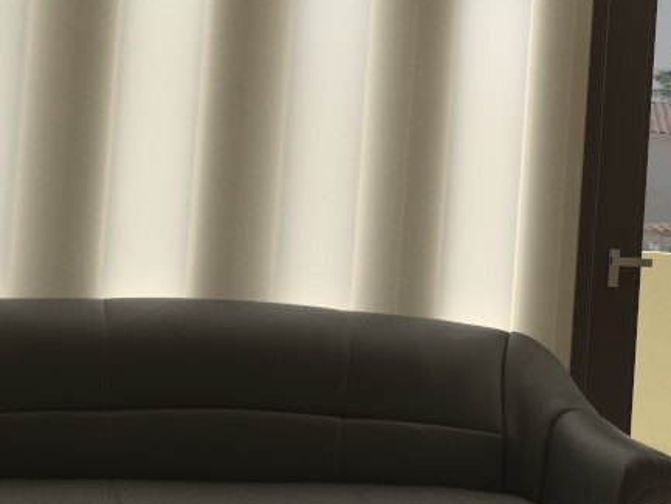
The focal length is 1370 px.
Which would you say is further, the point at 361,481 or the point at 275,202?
the point at 275,202

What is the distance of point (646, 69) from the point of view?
15.5 ft

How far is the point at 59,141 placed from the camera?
428 centimetres

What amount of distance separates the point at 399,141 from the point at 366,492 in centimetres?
125

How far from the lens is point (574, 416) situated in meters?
4.12

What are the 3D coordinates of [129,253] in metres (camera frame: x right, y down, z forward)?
(-0.65, 0.00, 4.35)

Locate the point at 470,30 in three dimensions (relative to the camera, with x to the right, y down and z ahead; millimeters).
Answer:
(451, -740, 4543)

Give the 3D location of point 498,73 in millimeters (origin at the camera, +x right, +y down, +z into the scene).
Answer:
(547, -598, 4574)

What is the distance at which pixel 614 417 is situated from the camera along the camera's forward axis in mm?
4781

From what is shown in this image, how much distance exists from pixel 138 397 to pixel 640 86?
2.05 m

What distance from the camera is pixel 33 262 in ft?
14.1

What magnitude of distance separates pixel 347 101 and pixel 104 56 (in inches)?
31.2

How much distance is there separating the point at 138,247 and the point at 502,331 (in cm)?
119

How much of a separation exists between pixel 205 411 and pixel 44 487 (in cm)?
56

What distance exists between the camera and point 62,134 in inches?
169

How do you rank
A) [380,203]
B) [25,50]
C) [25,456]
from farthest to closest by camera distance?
1. [380,203]
2. [25,50]
3. [25,456]

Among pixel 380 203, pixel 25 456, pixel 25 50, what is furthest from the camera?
pixel 380 203

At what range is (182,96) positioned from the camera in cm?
436

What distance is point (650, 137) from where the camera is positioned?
15.7ft

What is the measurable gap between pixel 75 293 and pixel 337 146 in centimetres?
95

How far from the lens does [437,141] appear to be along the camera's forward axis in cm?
454

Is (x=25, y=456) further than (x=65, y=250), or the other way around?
(x=65, y=250)

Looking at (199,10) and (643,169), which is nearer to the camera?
(199,10)
